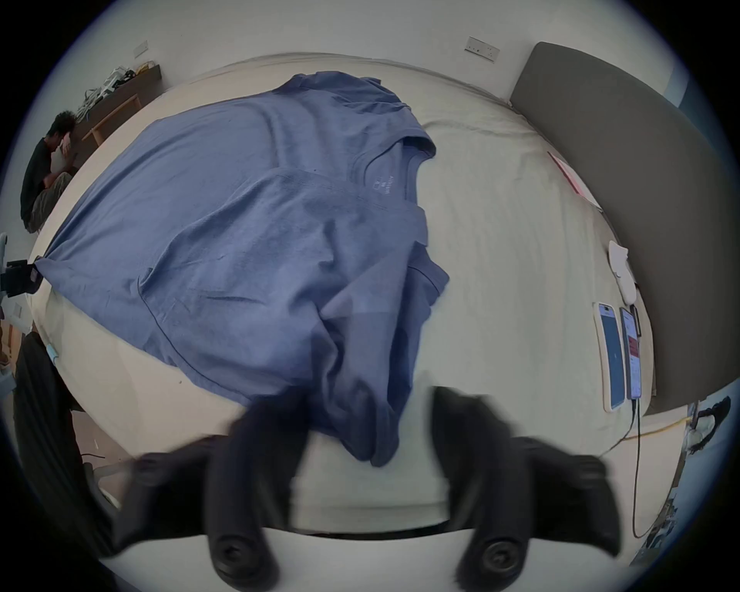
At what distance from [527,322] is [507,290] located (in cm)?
3.5

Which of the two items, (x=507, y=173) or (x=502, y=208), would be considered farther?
(x=507, y=173)

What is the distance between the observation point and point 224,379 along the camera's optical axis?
0.158m

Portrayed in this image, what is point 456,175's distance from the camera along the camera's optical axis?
0.779ft

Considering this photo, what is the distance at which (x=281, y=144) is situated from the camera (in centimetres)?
21.7

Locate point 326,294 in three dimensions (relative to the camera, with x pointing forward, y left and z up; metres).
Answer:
(0.187, 0.038, 0.002)

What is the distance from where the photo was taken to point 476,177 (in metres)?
0.246

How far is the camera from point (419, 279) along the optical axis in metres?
0.168

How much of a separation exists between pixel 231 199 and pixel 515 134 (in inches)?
27.58

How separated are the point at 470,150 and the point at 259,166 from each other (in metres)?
0.313

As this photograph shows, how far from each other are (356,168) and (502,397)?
0.854ft

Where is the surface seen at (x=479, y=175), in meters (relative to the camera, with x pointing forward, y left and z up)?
(0.250, -0.153, 0.169)

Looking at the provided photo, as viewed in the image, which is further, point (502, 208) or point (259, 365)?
point (502, 208)

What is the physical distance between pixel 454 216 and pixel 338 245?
123 millimetres

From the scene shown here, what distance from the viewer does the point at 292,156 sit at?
8.16 inches

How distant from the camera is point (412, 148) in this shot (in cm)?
24.5

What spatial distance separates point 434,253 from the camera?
182mm

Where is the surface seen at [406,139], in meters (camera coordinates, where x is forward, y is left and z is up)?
(0.244, -0.050, 0.212)

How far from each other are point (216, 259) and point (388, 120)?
31.6 centimetres

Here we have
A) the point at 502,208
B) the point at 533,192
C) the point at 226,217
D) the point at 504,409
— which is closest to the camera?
the point at 504,409

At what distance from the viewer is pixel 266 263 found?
0.569 ft

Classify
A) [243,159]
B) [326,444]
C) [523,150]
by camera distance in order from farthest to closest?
1. [523,150]
2. [243,159]
3. [326,444]
